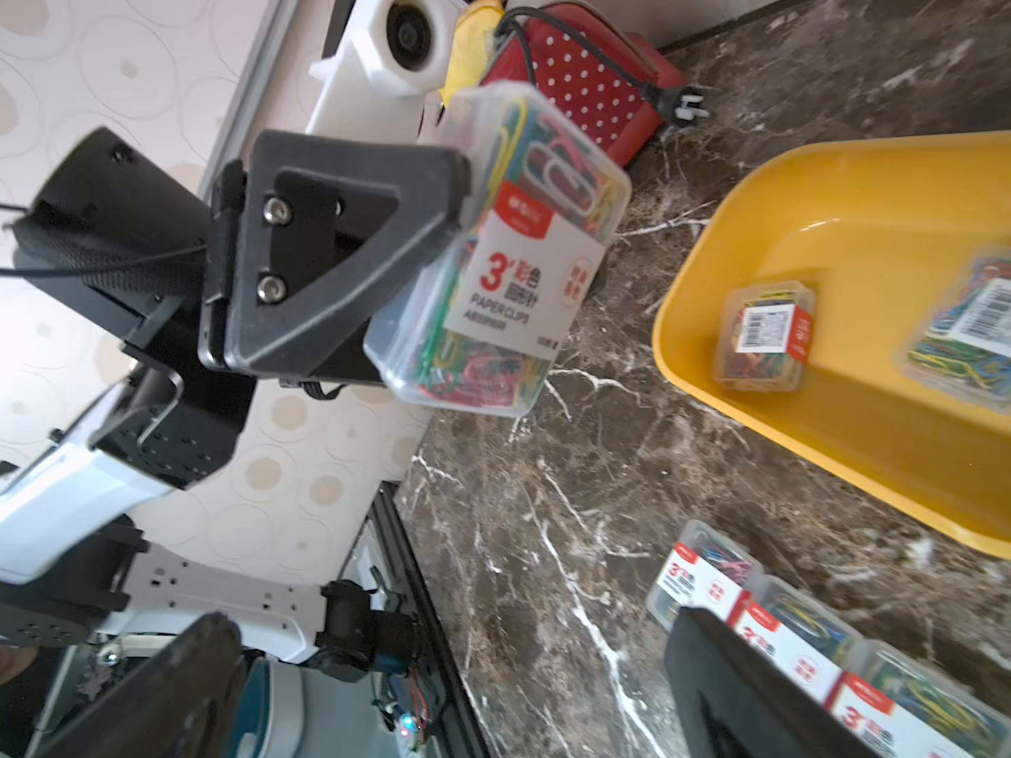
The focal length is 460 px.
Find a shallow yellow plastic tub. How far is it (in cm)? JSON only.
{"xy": [860, 218], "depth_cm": 30.2}
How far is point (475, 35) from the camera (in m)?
0.488
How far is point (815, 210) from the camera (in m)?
0.319
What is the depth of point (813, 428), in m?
0.290
